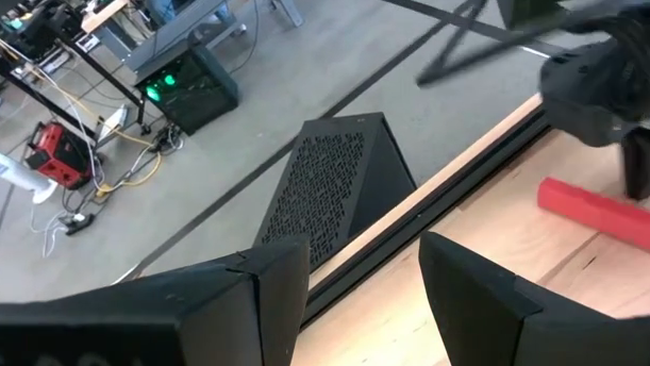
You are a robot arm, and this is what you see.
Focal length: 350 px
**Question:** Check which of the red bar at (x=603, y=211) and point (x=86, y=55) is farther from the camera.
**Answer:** The more distant is point (x=86, y=55).

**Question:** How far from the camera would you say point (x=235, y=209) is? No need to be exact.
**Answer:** That's 1.8 m.

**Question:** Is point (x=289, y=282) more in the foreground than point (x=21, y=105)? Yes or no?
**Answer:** yes

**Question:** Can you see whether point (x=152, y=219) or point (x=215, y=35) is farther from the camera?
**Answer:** Point (x=215, y=35), it's more distant.

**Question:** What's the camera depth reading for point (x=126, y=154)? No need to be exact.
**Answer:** The depth is 2.8 m.

